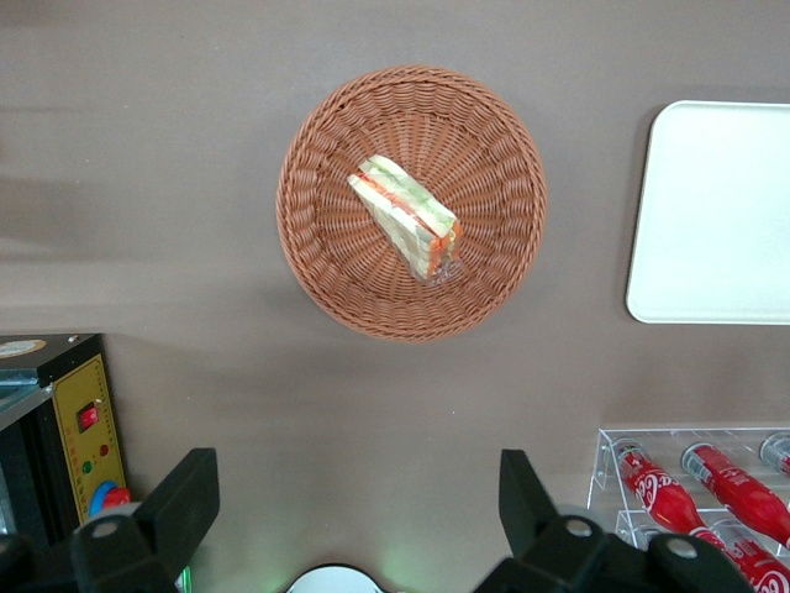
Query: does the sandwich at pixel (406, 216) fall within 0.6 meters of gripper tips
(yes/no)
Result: yes
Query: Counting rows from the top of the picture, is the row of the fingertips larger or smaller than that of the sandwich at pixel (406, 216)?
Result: larger
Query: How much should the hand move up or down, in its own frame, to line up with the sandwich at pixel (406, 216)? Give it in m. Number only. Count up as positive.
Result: 0.084
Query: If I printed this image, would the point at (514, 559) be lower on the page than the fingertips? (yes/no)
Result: yes
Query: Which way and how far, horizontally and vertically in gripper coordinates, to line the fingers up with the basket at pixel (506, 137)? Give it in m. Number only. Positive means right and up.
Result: [0.131, 0.169]
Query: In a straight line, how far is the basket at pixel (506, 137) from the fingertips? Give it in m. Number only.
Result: 0.441
